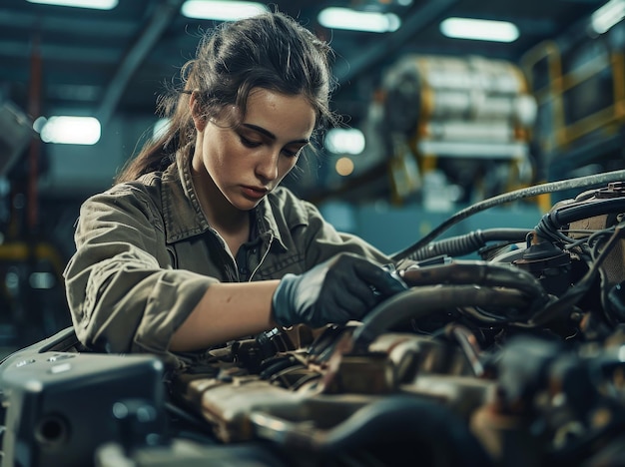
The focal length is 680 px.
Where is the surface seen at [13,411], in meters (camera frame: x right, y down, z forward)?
(-0.33, 0.20, 0.76)

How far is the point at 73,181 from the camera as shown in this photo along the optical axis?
9891 mm

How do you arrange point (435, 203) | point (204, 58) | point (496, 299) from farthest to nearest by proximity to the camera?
1. point (435, 203)
2. point (204, 58)
3. point (496, 299)

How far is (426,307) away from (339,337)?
157 millimetres

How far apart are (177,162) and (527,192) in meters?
0.75

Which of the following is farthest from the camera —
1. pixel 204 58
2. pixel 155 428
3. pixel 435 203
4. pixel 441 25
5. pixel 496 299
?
pixel 441 25

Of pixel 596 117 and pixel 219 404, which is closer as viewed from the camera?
pixel 219 404

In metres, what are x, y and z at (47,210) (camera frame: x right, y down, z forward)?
(-3.73, -0.33, 9.59)

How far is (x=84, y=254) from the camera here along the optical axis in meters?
1.10

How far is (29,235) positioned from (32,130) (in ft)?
5.28

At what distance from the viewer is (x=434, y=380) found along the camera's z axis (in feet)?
2.05

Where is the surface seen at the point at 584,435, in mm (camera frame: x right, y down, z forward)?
(206, 153, 516)

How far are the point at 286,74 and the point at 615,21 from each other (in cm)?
704

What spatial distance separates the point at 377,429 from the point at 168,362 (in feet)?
1.66

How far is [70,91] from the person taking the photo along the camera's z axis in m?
9.12

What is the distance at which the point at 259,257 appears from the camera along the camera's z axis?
149 centimetres

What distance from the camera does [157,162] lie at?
1604 mm

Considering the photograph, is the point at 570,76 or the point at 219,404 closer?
the point at 219,404

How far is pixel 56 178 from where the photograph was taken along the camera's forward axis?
9.74 metres

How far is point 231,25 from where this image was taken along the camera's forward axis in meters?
1.55

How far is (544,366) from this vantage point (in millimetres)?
484

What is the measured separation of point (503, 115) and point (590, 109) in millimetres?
962

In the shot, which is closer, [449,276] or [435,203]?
[449,276]
